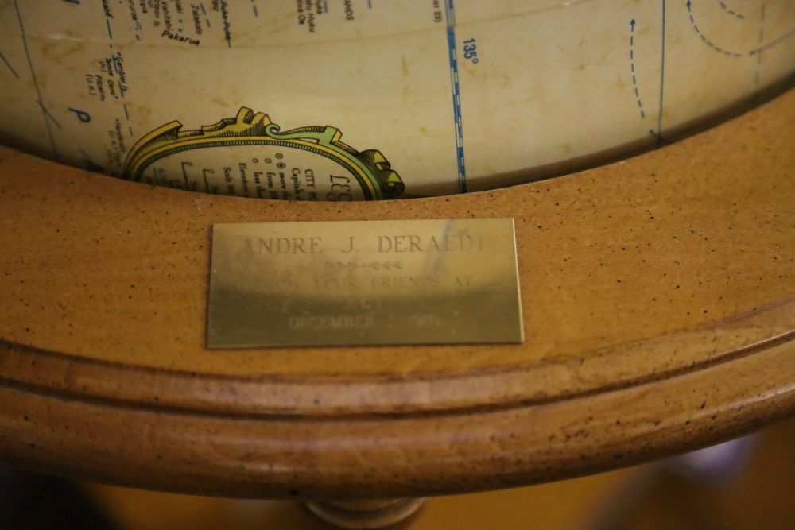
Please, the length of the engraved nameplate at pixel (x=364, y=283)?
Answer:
7.5 centimeters
